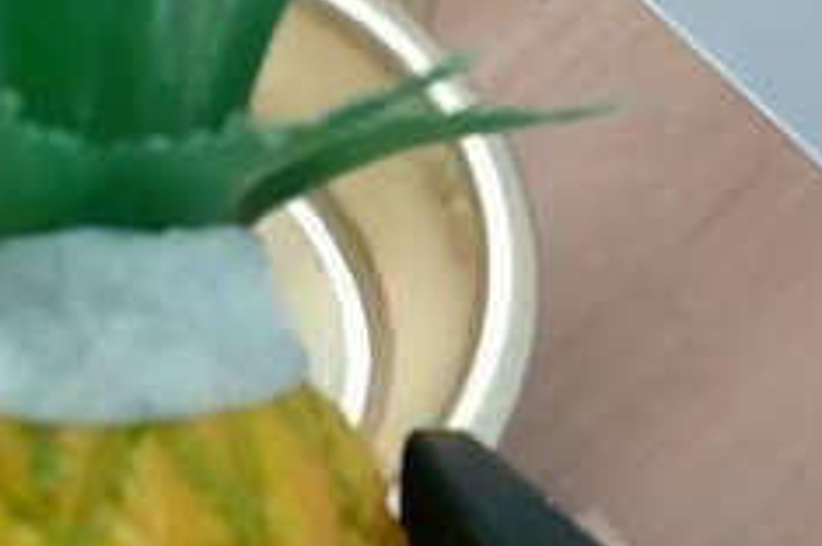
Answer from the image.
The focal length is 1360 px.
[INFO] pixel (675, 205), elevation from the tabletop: 0 centimeters
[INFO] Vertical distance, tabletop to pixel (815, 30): 4 centimeters
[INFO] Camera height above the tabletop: 32 centimeters
